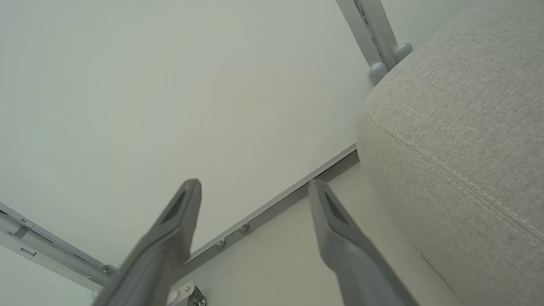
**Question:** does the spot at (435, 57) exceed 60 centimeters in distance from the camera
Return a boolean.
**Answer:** False

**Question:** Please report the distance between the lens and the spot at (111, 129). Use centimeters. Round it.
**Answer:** Estimated at 61 centimeters.

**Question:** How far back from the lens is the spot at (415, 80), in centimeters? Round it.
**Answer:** About 35 centimeters.

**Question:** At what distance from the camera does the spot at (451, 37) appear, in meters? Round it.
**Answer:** Roughly 0.35 meters from the viewpoint.

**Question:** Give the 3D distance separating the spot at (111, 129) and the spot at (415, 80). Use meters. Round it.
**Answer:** About 0.62 meters apart.

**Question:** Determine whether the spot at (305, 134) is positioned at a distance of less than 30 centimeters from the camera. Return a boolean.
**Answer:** False

